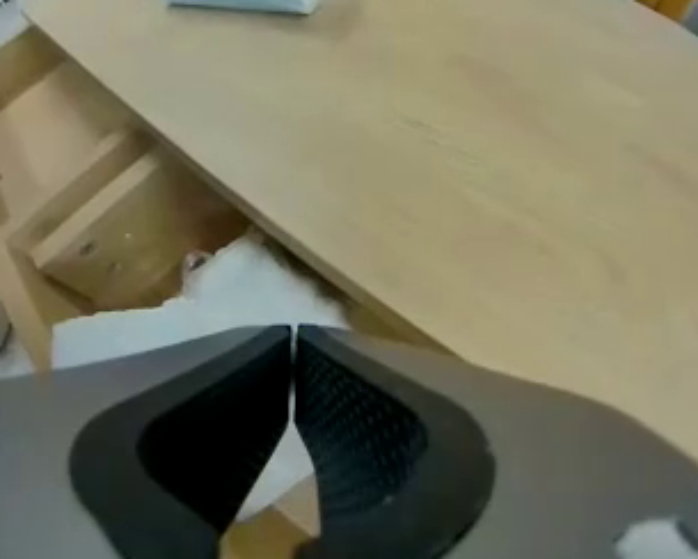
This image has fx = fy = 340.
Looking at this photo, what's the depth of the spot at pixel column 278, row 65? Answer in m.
~0.167 m
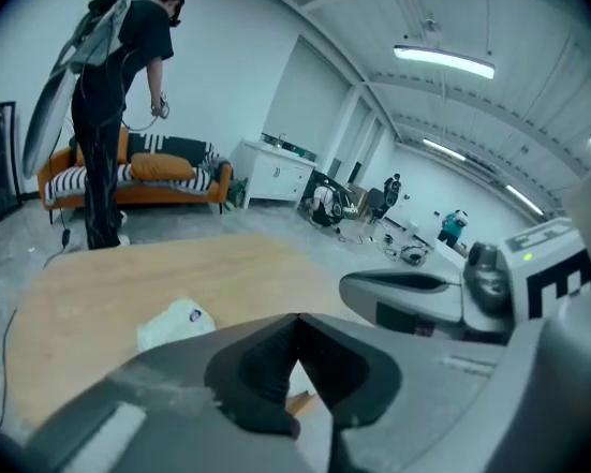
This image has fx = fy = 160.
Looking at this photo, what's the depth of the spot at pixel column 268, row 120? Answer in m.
~1.922 m
